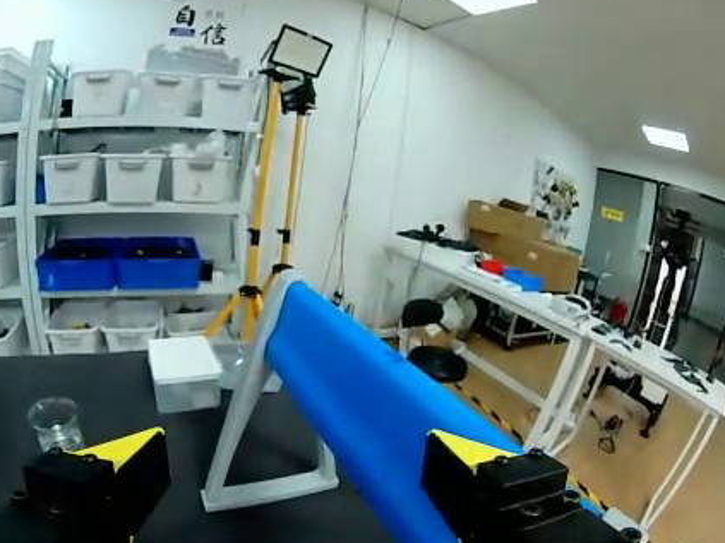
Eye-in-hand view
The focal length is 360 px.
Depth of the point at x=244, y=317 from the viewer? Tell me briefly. I'd estimate 1.79 m.
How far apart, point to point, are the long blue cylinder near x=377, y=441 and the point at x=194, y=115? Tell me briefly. Around 1.89 m.
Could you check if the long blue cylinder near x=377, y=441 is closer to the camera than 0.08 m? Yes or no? No
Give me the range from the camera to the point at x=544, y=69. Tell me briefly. 2.77 m.
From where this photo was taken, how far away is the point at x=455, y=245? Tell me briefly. Its depth is about 2.28 m.
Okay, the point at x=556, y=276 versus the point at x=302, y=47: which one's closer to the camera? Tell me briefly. The nearer one is the point at x=302, y=47.
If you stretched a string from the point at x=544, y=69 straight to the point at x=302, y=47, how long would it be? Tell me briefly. Straight line: 2.61 m.
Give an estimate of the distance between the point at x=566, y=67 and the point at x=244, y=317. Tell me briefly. Around 3.39 m.
